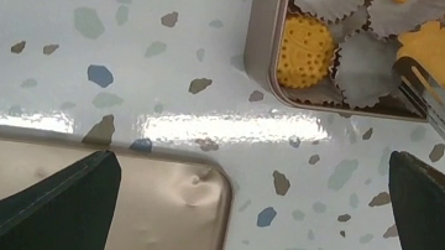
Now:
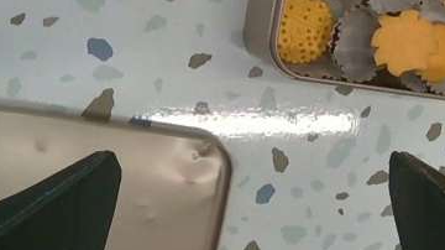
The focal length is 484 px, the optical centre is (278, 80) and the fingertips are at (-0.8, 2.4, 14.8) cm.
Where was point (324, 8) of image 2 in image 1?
[325, 32]
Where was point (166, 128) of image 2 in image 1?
[167, 153]
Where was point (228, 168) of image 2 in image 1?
[229, 193]
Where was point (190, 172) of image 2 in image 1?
[191, 196]
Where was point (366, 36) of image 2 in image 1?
[368, 60]
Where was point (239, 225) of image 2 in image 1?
[240, 248]
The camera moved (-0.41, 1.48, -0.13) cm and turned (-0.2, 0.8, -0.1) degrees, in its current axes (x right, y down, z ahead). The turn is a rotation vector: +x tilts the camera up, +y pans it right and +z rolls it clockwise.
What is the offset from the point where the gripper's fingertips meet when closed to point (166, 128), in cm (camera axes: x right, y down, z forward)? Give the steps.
Match in image 1: (167, 153)
Lens distortion: small
With the camera's turn undone = (167, 153) rotated by (0.2, -0.8, 0.1) degrees = (160, 151)
Disparity in y = 151 - 128 = 23 px
Pixels from centre = 151 - 80 = 71 px
Depth = (focal length · move down - pixels from centre · move ahead) / disparity = (484 · 1.48 - 71 · (-0.13)) / 23 = (716.32 - (-9.23)) / 23 = 725.55 / 23 = 31.5 cm
Right of the camera = (x - centre x) · depth / focal length = (166 - 278) · 31.5 / 484 = -7.3 cm
Down from the camera = (y - centre y) · depth / focal length = (128 - 80) · 31.5 / 484 = 3.1 cm
Offset = (right, down, depth) - fingertips = (-7.3, 3.1, 31.5) - (-0.8, 2.4, 14.8) = (-6.5, 0.7, 16.7) cm
Between the fingers? no
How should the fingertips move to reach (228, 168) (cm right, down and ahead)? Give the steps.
Match in image 1: (229, 193)
Lens distortion: small
With the camera's turn undone = (229, 193) rotated by (0.2, -0.8, 0.1) degrees = (222, 191)
Disparity in y = 191 - 168 = 23 px
Pixels from centre = 191 - 80 = 111 px
Depth = (focal length · move down - pixels from centre · move ahead) / disparity = (484 · 1.48 - 111 · (-0.13)) / 23 = (716.32 - (-14.43)) / 23 = 730.75 / 23 = 31.8 cm
Right of the camera = (x - centre x) · depth / focal length = (228 - 278) · 31.8 / 484 = -3.3 cm
Down from the camera = (y - centre y) · depth / focal length = (168 - 80) · 31.8 / 484 = 5.8 cm
Offset = (right, down, depth) - fingertips = (-3.3, 5.8, 31.8) - (-0.8, 2.4, 14.8) = (-2.5, 3.4, 17.0) cm
Between the fingers? no
